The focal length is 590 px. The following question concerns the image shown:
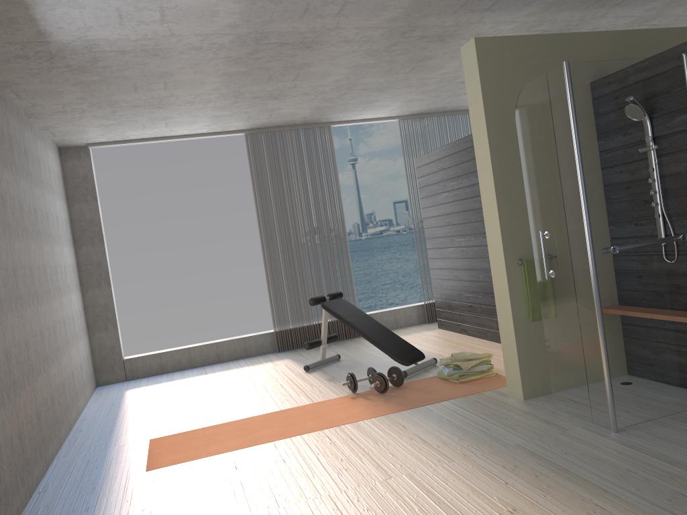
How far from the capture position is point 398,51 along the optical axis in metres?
4.97

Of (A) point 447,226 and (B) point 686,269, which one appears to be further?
(A) point 447,226

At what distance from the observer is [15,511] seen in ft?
10.8

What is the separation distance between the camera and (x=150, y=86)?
194 inches

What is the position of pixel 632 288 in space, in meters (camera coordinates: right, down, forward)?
(1.63, 0.18, 3.35)

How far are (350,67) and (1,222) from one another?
302 centimetres

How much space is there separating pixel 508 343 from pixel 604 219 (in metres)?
1.24

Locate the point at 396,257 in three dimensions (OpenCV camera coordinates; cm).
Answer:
(332, -2, 3701)

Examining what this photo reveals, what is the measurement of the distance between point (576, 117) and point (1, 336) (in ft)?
11.6

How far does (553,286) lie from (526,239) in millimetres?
577

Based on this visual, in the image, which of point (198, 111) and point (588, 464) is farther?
point (198, 111)

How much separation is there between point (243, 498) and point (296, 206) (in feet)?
15.5

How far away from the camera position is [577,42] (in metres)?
4.27

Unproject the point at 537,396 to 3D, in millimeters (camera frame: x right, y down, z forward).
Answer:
(1355, 971, 4151)

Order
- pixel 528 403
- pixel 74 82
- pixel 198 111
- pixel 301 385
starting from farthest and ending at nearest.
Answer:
1. pixel 198 111
2. pixel 301 385
3. pixel 74 82
4. pixel 528 403

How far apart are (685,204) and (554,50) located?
1.47m

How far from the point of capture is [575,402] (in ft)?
11.8

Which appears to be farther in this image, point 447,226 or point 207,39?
point 447,226

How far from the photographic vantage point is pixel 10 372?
360 cm

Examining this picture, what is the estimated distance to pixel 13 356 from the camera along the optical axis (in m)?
3.70

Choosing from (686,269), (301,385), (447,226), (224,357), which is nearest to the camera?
(686,269)

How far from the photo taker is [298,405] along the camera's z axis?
4836 mm

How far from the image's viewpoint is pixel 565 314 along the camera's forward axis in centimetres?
358
